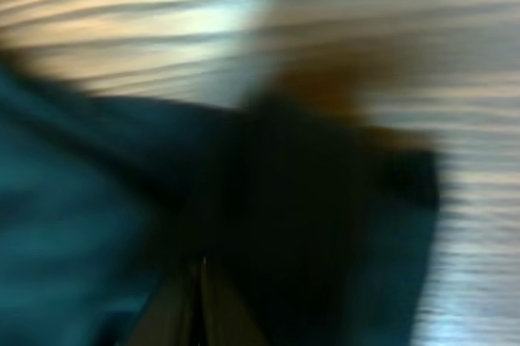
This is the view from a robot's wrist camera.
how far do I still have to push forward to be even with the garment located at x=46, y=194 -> 5 centimetres
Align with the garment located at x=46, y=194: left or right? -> left
